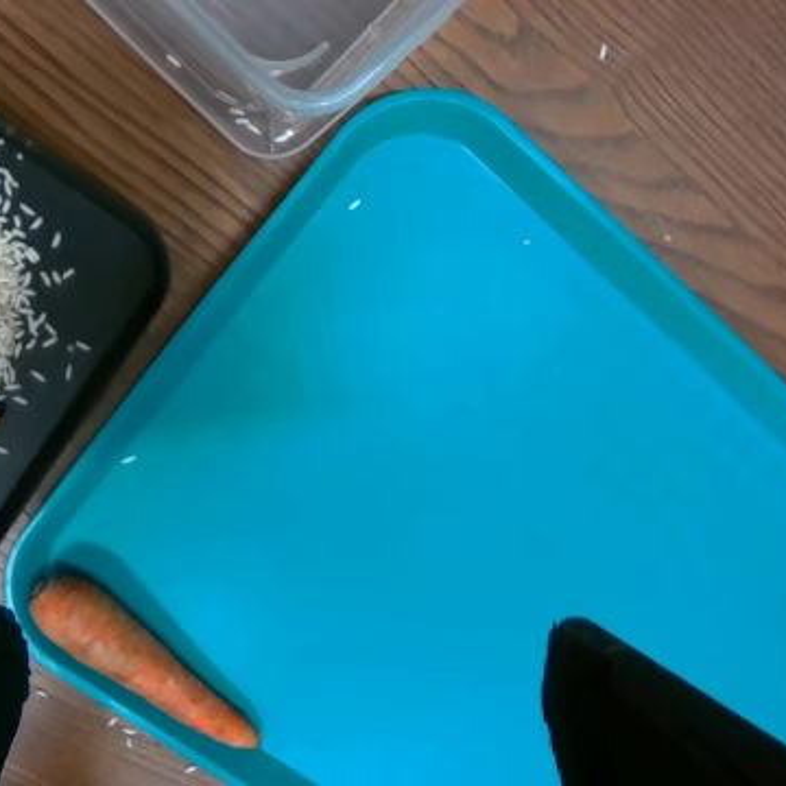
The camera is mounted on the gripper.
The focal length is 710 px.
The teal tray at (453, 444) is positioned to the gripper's right.
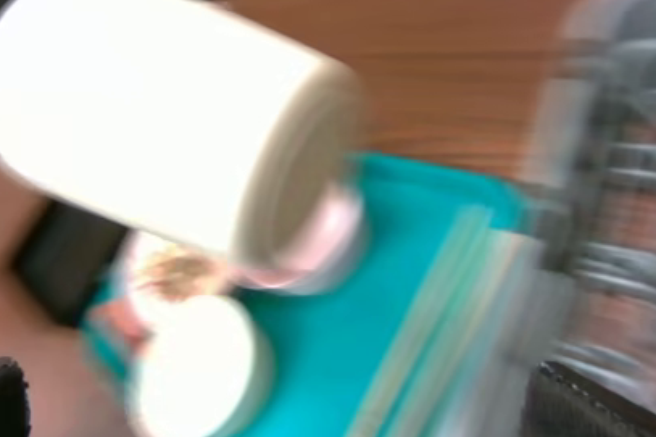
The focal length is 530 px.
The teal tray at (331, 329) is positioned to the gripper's right.
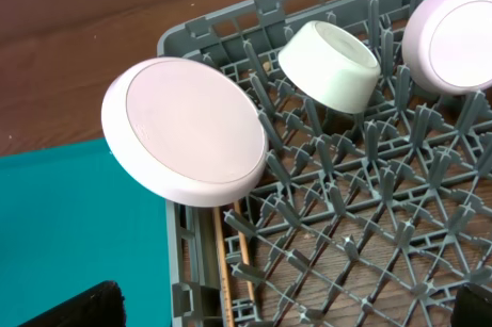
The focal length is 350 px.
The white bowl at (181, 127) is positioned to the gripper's left.
